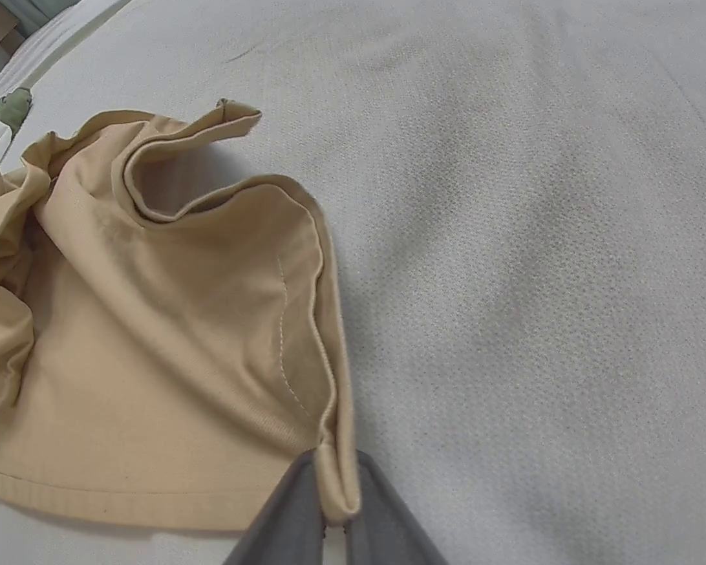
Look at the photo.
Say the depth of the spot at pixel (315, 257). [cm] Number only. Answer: 10.9
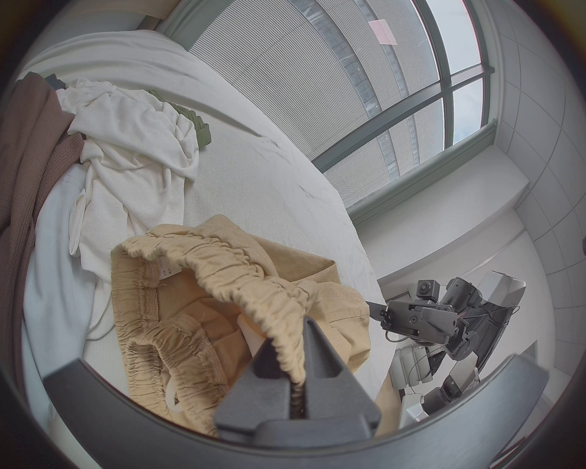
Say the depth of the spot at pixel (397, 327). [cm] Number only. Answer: 18.7
